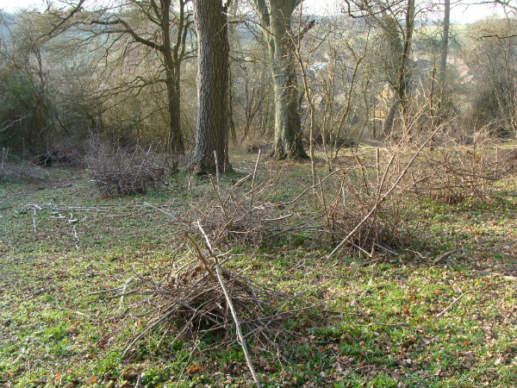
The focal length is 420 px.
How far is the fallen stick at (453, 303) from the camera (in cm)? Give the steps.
Edge pixels: (436, 317), (466, 292)
True size ≈ 34.5 cm
Size in pixels = √((466 - 436)² + (317 - 292)²) = 39 px
Distance = focal length × true size / size in pixels = 420 × 34.5 / 39 = 371.5 cm
